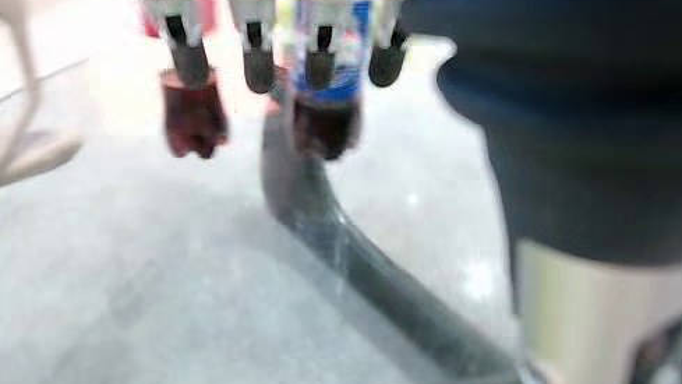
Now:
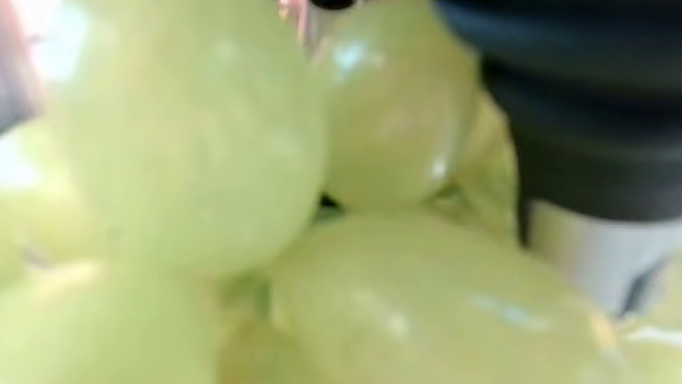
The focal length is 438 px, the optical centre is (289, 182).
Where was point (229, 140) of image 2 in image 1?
out of view
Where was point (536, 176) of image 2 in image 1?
on the gripper
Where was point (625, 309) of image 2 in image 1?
on the gripper
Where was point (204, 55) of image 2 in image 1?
out of view
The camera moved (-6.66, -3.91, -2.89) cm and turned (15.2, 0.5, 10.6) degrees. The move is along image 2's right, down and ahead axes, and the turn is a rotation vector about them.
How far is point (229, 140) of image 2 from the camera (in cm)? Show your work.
Same point in image 1: out of view, so can't triangulate
Depth ≈ 5.6 cm
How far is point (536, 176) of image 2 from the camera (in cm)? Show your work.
Same point in image 1: it moves with the camera, so can't triangulate
Depth ≈ 6.2 cm
